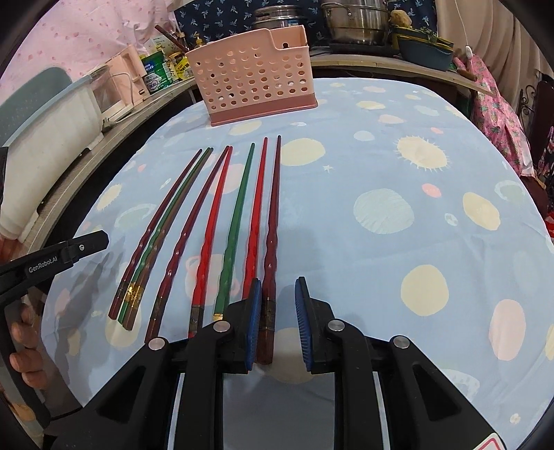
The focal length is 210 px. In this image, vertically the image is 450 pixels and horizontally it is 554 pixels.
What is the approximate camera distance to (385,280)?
4.78 inches

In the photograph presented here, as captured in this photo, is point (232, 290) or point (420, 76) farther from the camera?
point (420, 76)

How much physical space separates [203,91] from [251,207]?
0.832ft

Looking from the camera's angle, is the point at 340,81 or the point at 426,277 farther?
the point at 340,81

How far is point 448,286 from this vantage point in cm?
10.5

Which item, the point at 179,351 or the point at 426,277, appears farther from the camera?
the point at 426,277

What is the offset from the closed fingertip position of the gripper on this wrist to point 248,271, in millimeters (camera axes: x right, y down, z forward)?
(-21, -10, 13)

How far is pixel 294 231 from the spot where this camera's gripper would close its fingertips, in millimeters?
49

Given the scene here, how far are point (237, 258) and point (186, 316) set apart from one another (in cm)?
5.7

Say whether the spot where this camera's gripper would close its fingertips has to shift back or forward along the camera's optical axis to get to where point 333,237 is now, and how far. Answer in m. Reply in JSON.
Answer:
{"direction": "forward", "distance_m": 0.020}

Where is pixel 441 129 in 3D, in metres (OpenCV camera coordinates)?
(0.231, -0.145, 0.211)

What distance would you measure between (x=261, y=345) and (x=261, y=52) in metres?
0.345

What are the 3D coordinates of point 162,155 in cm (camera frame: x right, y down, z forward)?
(-19.6, -13.1, 30.9)

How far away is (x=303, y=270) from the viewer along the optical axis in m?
0.139

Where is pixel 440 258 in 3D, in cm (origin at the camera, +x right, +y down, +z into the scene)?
(11.4, 1.8, 11.8)

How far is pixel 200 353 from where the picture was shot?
0.060 m

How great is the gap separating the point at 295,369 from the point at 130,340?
0.131 meters

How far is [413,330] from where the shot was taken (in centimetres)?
9.7

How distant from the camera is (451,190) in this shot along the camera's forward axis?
150mm

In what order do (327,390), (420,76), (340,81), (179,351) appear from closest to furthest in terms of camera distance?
(179,351), (327,390), (340,81), (420,76)

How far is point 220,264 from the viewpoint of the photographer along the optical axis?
0.509 feet

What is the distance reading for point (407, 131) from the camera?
216 mm

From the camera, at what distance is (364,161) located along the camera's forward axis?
19.2 centimetres

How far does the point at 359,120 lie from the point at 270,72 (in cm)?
15.0

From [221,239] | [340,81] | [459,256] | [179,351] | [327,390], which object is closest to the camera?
[179,351]

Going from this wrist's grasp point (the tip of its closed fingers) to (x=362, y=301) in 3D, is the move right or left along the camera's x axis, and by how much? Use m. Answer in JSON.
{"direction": "right", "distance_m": 0.049}

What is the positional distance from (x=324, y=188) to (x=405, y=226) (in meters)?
0.076
